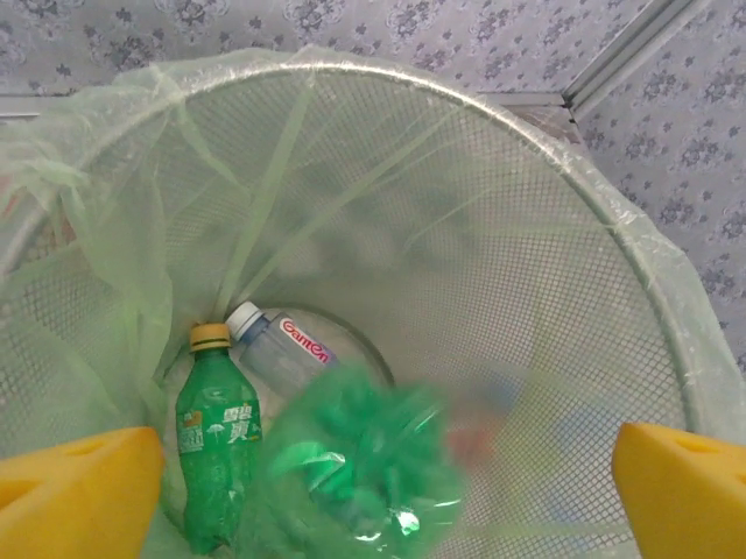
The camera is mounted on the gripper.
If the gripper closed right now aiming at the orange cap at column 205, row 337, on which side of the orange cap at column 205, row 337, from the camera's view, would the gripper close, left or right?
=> Right
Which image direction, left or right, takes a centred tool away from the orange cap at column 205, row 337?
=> Right
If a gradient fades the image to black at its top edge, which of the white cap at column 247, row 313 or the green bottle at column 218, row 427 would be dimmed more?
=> The white cap
